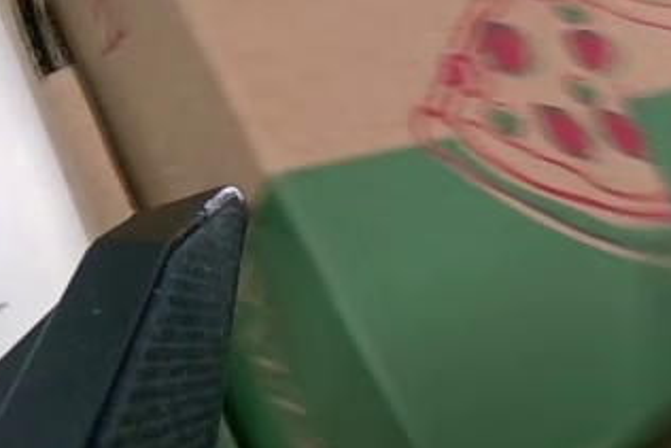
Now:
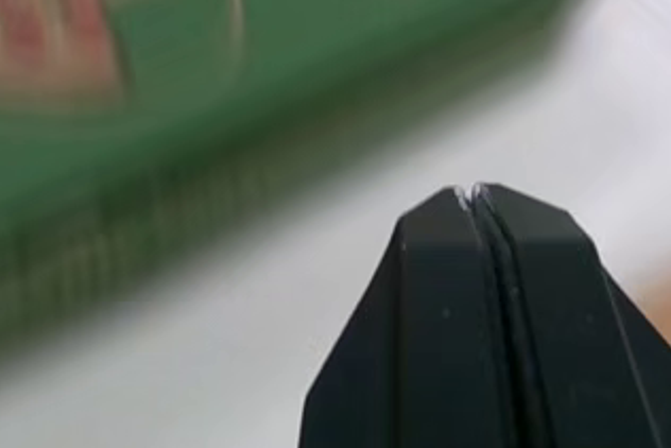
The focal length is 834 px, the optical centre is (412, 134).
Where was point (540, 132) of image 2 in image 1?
out of view
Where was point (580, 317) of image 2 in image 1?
on the gripper
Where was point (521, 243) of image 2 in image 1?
on the gripper
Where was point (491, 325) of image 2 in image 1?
on the gripper
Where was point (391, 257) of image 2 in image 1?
on the gripper
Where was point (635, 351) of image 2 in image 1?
on the gripper
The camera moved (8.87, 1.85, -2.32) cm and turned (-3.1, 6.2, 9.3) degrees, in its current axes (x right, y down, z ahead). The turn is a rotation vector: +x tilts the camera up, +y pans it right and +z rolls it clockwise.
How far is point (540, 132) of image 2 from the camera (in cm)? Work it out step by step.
Match in image 1: out of view, so can't triangulate
Estimated depth ≈ 26.7 cm
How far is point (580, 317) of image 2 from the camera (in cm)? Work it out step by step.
Match in image 1: it moves with the camera, so can't triangulate
Estimated depth ≈ 6.8 cm
